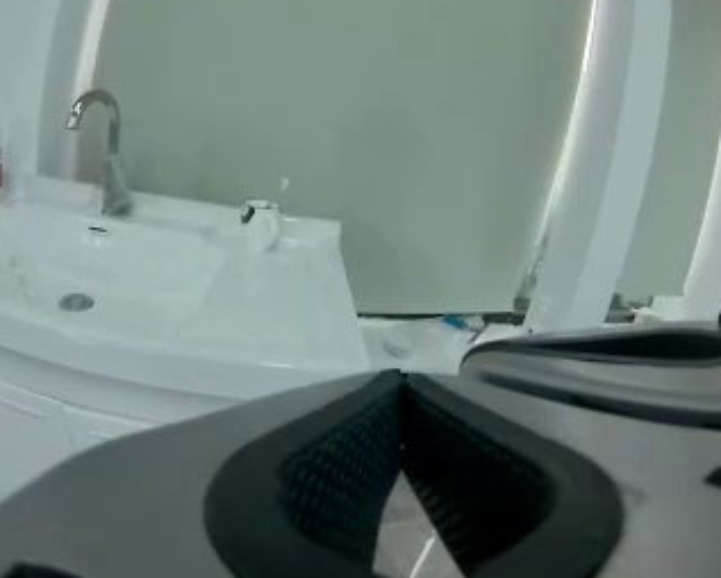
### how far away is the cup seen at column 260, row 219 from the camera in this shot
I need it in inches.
I'd say 25.6 in.

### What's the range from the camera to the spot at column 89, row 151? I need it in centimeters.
I'd say 78.3 cm.

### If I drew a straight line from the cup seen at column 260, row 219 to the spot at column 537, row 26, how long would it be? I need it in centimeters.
That's roughly 107.6 cm.

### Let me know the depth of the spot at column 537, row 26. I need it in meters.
Estimated at 0.820 m.

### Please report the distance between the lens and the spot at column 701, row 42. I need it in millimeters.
874 mm.

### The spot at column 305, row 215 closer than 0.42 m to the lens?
no

